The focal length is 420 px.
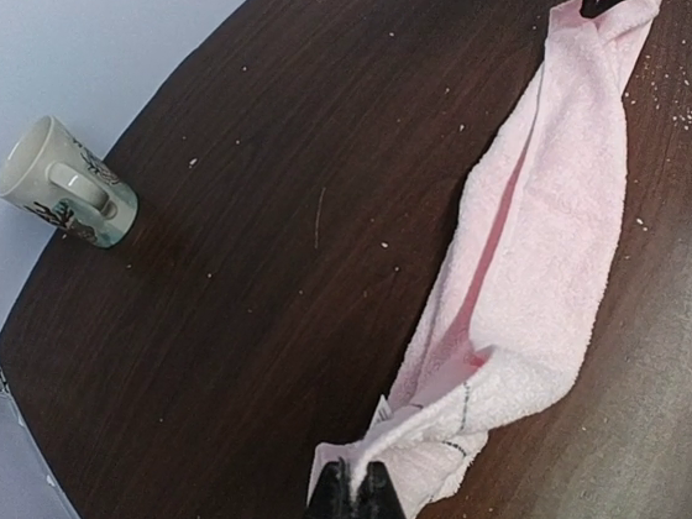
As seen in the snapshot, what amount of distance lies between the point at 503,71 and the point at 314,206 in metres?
0.214

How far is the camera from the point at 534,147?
28.0 centimetres

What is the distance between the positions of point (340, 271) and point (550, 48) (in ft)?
0.911

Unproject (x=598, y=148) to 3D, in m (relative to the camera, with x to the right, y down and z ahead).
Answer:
(0.184, -0.082, 0.259)

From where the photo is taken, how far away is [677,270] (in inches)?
8.90

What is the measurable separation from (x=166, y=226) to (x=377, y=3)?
0.353 meters

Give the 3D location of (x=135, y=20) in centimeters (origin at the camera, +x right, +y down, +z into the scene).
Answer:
(-27.1, -30.8, 42.9)

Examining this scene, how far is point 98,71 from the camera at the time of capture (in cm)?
42.4

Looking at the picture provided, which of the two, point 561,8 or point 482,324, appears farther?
point 561,8

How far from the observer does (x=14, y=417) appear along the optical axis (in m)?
0.409

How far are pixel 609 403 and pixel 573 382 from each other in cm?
3.0

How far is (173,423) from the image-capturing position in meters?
0.299

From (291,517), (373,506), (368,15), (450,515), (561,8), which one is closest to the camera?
(373,506)

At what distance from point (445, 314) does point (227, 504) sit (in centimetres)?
20.7

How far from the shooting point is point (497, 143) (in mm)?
295

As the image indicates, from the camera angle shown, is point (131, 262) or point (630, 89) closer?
point (630, 89)

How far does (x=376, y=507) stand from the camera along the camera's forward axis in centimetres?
7.0

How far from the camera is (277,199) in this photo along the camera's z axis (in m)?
0.353

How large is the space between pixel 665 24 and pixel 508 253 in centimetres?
34.8

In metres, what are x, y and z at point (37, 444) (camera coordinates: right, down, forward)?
(-0.338, 0.200, 0.338)

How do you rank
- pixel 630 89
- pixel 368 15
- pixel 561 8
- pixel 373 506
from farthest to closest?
pixel 368 15
pixel 561 8
pixel 630 89
pixel 373 506

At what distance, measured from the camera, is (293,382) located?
284 mm
